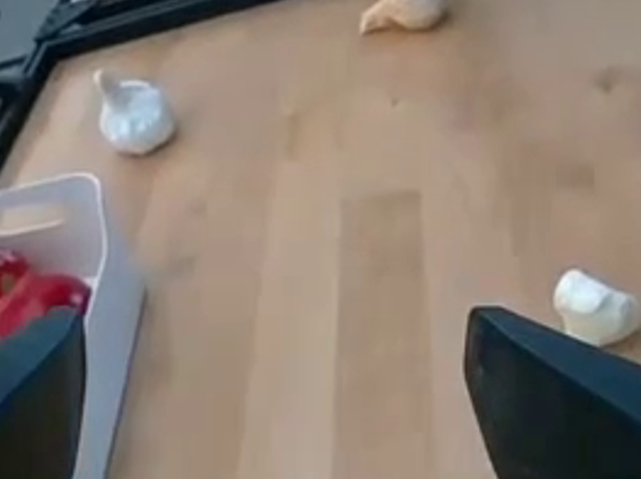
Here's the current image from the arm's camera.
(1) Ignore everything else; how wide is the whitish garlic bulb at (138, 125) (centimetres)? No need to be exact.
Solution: 5 centimetres
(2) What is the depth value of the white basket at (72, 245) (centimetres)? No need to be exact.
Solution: 49 centimetres
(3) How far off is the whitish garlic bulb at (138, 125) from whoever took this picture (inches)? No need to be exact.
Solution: 24 inches
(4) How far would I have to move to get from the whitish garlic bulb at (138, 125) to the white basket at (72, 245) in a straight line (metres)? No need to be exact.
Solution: 0.14 metres
